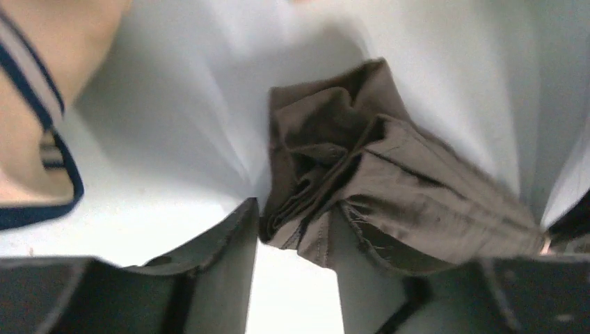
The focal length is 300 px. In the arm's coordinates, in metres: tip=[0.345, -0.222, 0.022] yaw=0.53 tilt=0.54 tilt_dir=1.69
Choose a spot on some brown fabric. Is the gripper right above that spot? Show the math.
Brown fabric: at (355, 156)
Where the gripper would land: (292, 202)
Error right in the image ≈ 0.031 m
Error up in the image ≈ 0.022 m
Image right, in the arm's axes = (cos(yaw), sin(yaw)) = (cos(0.53), sin(0.53)) = (0.863, 0.506)
Image up, in the arm's axes = (-sin(yaw), cos(yaw)) = (-0.506, 0.863)
Move = error right · image right + error up · image up = 0.031 · (0.863, 0.506) + 0.022 · (-0.506, 0.863) = (0.016, 0.035) m
Target = tip + move = (0.345, -0.222) + (0.016, 0.035) = (0.361, -0.187) m
Length of the move = √(0.016² + 0.035²) = 0.038 m
Lined up (within 0.02 m)? 0.038 ≥ 0.02, so no
